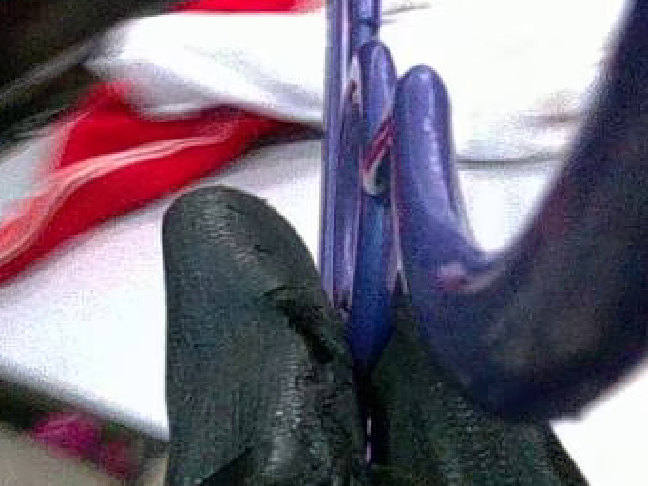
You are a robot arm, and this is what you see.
The camera is separated from point 78,204 by 0.483 m.
From the camera's viewpoint, the farther of point 270,266 and point 56,276 is point 56,276.
Along the camera's viewing axis, point 470,73 is 0.413 m out.
The z-distance from the camera to point 211,304 is 0.074 m.
Measured from the camera, point 228,240 is 0.080 m away.
